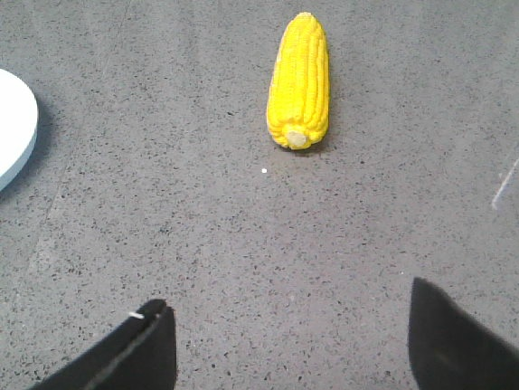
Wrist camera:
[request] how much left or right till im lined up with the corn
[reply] 0.2in right
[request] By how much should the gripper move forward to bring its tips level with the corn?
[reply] 10.1in
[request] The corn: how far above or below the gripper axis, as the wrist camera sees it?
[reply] 0.9in up
